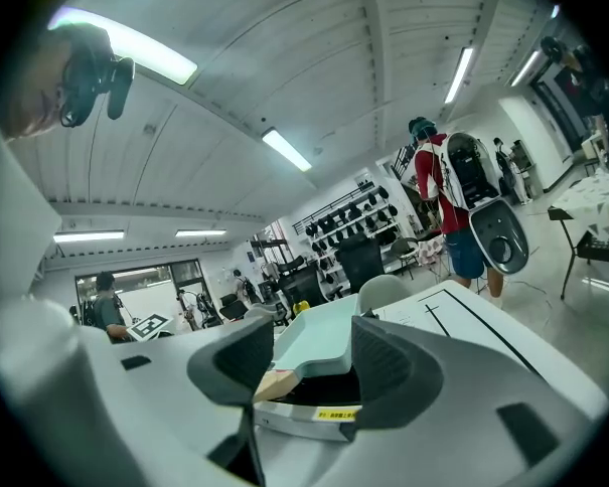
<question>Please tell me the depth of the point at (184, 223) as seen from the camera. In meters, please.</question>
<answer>Approximately 2.605 m.</answer>
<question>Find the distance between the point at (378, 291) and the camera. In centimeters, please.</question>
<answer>It's 77.1 cm away.</answer>
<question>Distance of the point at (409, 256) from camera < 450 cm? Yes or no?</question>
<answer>yes</answer>
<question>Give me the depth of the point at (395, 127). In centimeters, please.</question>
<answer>Roughly 245.0 cm.</answer>
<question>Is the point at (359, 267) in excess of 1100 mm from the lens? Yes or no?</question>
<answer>yes</answer>
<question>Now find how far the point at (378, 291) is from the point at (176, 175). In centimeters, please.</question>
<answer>Around 266.0 cm.</answer>
